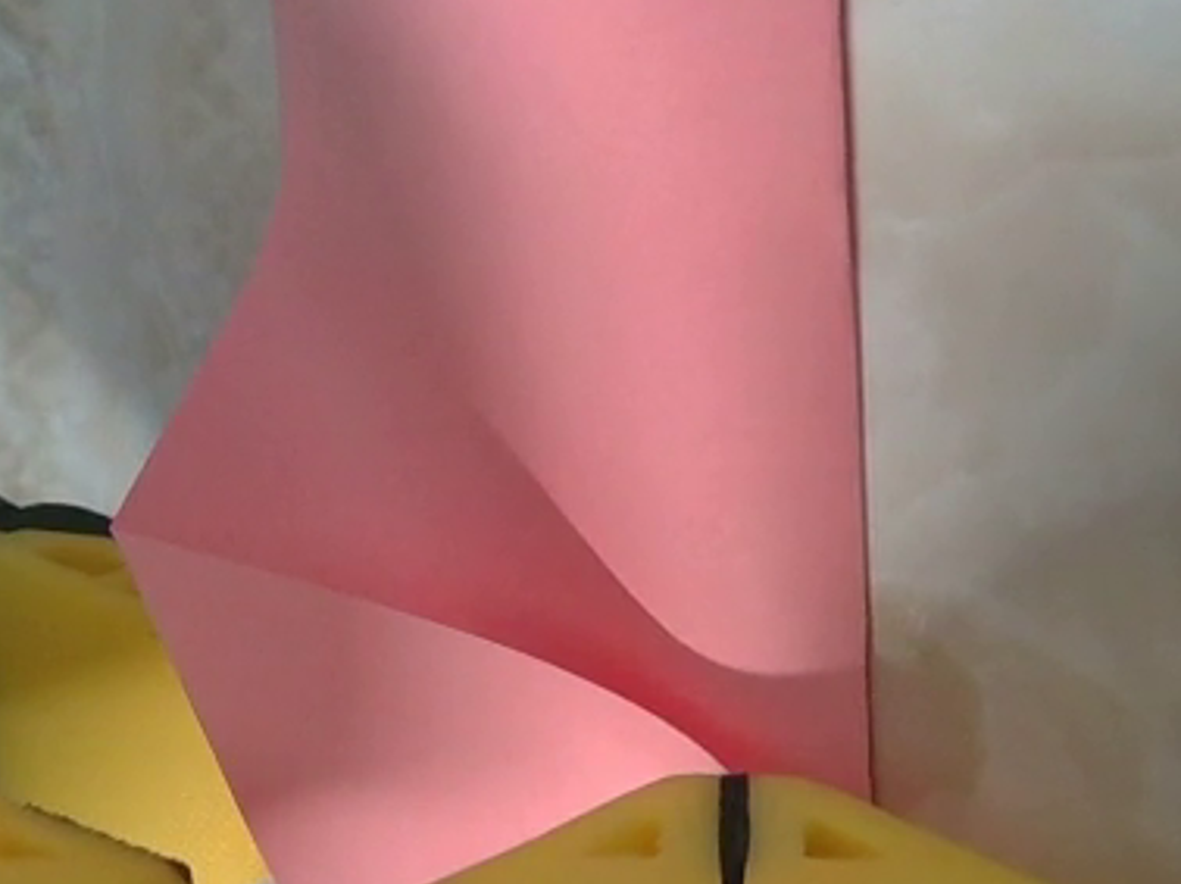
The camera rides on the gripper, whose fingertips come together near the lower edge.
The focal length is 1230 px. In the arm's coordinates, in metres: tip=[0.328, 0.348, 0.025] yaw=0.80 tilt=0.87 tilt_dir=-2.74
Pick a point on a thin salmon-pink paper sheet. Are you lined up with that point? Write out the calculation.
Thin salmon-pink paper sheet: pixel (492, 523)
Going straight down, the gripper lands at: (849, 790)
Error right in the image ~ -0.047 m
Error up in the image ~ 0.014 m
Image right, in the arm's axes = (cos(yaw), sin(yaw)) = (cos(0.80), sin(0.80)) = (0.697, 0.717)
Image up, in the arm's axes = (-sin(yaw), cos(yaw)) = (-0.717, 0.697)
Move = error right * image right + error up * image up = -0.047 * (0.697, 0.717) + 0.014 * (-0.717, 0.697) = (-0.043, -0.024) m
Goal = tip + move = (0.328, 0.348) + (-0.043, -0.024) = (0.285, 0.324) m
Distance to move = sqrt((-0.043)**2 + (-0.024)**2) = 0.049 m
Lined up (within 0.02 m)? 0.049 >= 0.02, so no
